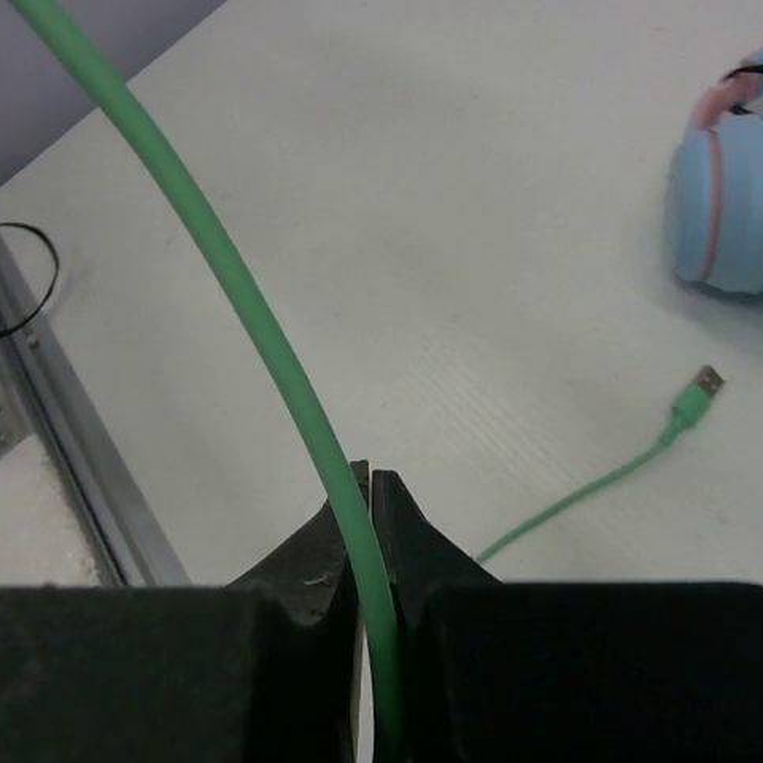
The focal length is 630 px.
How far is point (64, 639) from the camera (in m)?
0.033
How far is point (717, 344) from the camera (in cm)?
30.1
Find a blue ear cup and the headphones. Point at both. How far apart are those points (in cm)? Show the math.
Blue ear cup: pixel (746, 183), depth ≈ 25.3 cm
Headphones: pixel (754, 218), depth ≈ 25.3 cm
Difference in the image plane ≈ 1.5 cm
Depth difference = 25.3 - 25.3 = 0.0 cm
Distance = sqrt(difference in the image plane^2 + depth difference^2) = sqrt(1.5^2 + 0.0^2) = 1.5 cm
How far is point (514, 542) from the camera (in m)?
0.289
